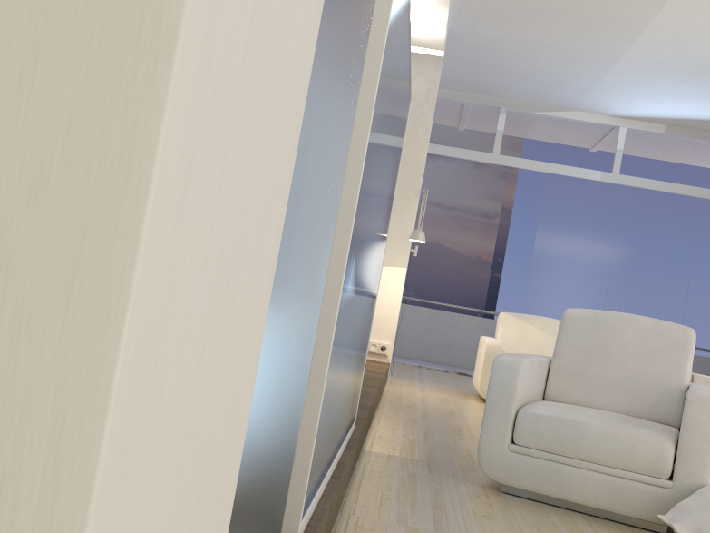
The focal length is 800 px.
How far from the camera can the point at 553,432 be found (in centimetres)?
329

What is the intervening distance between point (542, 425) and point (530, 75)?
6.65m

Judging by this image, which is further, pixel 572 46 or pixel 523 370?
pixel 572 46

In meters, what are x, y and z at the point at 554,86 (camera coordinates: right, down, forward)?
(2.35, -2.12, 9.44)

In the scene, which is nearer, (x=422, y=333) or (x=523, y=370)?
(x=523, y=370)

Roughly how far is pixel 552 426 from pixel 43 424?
313 centimetres

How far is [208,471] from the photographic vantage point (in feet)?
1.92

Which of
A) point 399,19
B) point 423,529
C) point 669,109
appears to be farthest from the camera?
point 669,109

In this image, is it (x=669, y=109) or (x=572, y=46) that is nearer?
(x=572, y=46)

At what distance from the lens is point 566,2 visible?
701cm

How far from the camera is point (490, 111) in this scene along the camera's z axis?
10708 millimetres

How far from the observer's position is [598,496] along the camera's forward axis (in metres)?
3.20

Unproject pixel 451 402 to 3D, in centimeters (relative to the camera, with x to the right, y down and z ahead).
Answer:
(80, 113, 665)

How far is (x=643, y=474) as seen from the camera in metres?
3.15

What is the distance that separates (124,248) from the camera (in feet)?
1.21

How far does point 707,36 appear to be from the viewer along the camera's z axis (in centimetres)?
719

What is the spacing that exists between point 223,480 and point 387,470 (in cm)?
288

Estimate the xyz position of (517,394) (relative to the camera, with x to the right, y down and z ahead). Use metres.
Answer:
(0.69, 0.54, 3.38)

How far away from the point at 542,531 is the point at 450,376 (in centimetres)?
685

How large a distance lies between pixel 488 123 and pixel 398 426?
746 cm

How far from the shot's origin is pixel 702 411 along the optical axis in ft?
10.1

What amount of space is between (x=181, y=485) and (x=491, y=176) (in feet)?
55.8

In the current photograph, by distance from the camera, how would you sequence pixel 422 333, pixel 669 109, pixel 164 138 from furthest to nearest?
pixel 422 333
pixel 669 109
pixel 164 138
